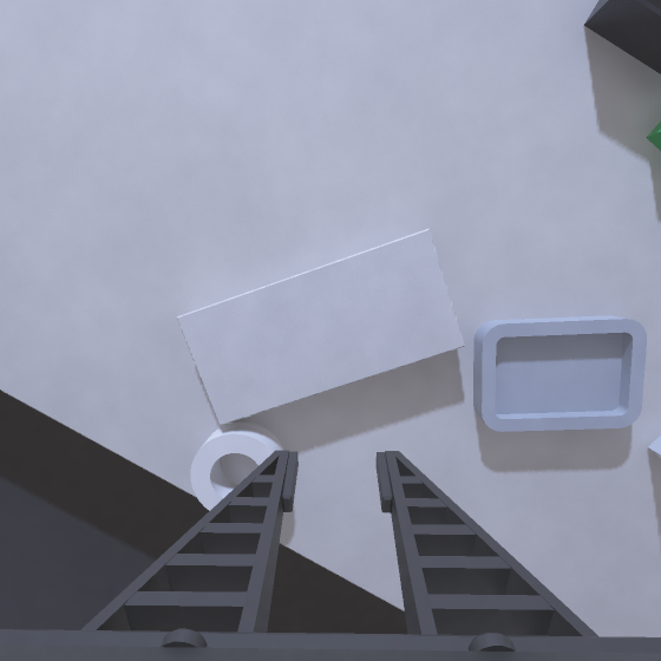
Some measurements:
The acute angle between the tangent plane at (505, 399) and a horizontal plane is 0°.
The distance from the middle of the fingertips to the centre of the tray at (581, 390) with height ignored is 12.8 cm.
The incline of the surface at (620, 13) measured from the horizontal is 90°.
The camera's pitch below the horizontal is 81°.
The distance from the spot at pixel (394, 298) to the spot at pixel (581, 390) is 12.6 cm.
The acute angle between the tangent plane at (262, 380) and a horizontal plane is 0°.
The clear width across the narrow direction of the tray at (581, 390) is 4.9 cm.
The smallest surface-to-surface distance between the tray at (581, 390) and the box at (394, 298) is 1.1 cm.
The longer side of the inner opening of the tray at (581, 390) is 7.6 cm.
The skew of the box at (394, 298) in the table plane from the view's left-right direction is 19°.
